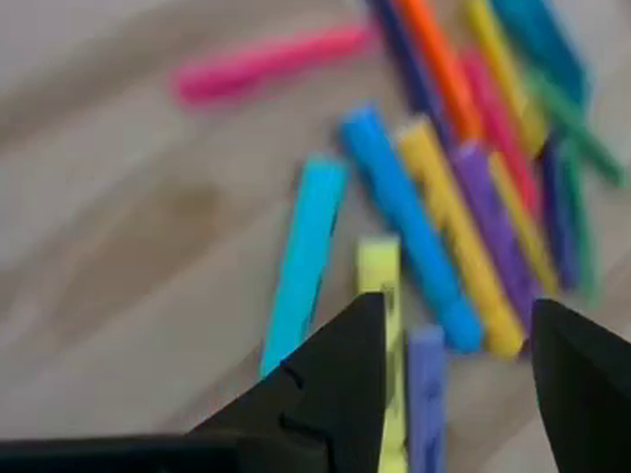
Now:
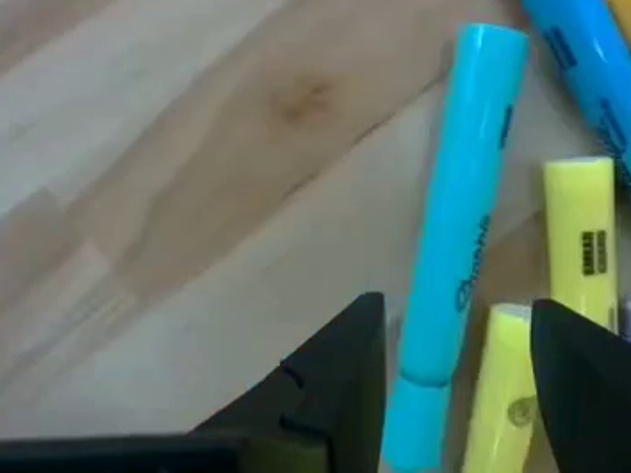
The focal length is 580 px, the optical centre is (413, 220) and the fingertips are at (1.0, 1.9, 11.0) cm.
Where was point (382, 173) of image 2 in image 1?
[248, 253]
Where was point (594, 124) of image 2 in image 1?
[389, 220]
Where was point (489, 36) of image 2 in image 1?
[326, 167]
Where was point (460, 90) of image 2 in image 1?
[306, 195]
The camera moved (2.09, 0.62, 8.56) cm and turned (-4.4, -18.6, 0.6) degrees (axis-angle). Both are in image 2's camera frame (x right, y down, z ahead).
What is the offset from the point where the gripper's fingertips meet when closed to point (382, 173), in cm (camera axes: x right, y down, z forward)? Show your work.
In image 1: (248, 253)
Lens distortion: small
Corrected for the turn = (248, 253) rotated by (4.4, 18.6, -0.6) degrees = (441, 208)
Shift in x = 441 - 382 = 59 px
Pixels from centre = 441 - 413 = 28 px
Depth = (focal length * move right - pixels from centre * move ahead) / shift = (580 * 2.09 - 28 * 8.56) / 59 = (1212.2 - 239.68) / 59 = 972.52 / 59 = 16.5 cm
Right of the camera = (x - centre x) * depth / focal length = (382 - 413) * 16.5 / 580 = -0.9 cm
Down from the camera = (y - centre y) * depth / focal length = (173 - 220) * 16.5 / 580 = -1.3 cm
Offset = (right, down, depth) - fingertips = (-0.9, -1.3, 16.5) - (1.0, 1.9, 11.0) = (-1.9, -3.2, 5.5) cm
Between the fingers? no
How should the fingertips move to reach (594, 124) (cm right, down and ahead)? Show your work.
In image 1: (389, 220)
Lens distortion: small
Corrected for the turn = (389, 220) rotated by (4.4, 18.6, -0.6) degrees = (582, 173)
Shift in y = 173 - 124 = 49 px
Pixels from centre = 173 - 220 = -47 px
Depth = (focal length * move down - pixels from centre * move ahead) / shift = (580 * 0.62 - (-47) * 8.56) / 49 = (359.6 - (-402.32)) / 49 = 761.92 / 49 = 15.5 cm
Right of the camera = (x - centre x) * depth / focal length = (594 - 413) * 15.5 / 580 = 4.8 cm
Down from the camera = (y - centre y) * depth / focal length = (124 - 220) * 15.5 / 580 = -2.6 cm
Offset = (right, down, depth) - fingertips = (4.8, -2.6, 15.5) - (1.0, 1.9, 11.0) = (3.8, -4.5, 4.5) cm
Between the fingers? no
